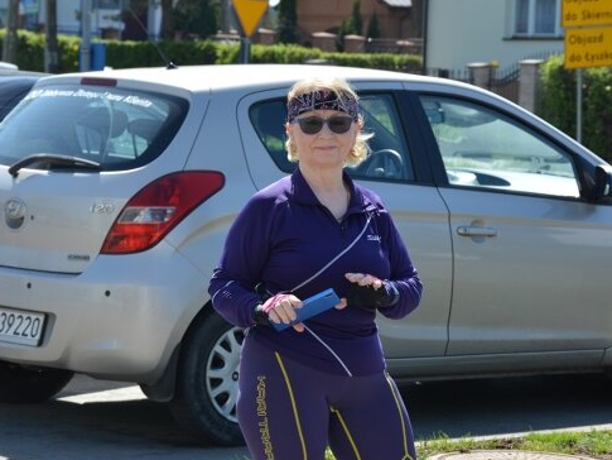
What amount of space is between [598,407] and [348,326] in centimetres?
482

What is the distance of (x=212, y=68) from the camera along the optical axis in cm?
803

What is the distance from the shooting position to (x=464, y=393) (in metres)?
9.26

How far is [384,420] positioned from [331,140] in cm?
77

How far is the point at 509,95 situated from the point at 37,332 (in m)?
33.2

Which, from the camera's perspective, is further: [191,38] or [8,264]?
[191,38]

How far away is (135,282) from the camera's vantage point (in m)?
7.13

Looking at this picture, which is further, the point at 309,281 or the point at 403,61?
the point at 403,61

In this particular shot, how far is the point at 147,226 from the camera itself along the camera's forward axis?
7.18m

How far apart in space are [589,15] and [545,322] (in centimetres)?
1987

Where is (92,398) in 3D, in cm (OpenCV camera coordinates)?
(-116, 91, 879)

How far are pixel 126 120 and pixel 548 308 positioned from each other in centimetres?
238

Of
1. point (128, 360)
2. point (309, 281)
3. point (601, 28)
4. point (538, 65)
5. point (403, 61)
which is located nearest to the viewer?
point (309, 281)

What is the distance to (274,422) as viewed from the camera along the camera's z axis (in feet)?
14.0

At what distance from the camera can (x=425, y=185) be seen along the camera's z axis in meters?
7.91

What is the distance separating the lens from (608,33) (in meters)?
27.2

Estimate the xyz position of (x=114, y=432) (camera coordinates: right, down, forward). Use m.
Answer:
(-0.93, 0.98, 7.85)

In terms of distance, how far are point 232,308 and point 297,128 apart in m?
0.54

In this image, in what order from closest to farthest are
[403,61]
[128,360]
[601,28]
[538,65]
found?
[128,360]
[601,28]
[538,65]
[403,61]

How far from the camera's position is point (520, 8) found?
44.4 meters

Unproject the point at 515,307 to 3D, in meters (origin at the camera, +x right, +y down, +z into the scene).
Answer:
(1.06, 0.39, 8.14)

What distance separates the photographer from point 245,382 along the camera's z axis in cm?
436

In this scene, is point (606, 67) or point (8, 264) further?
point (606, 67)
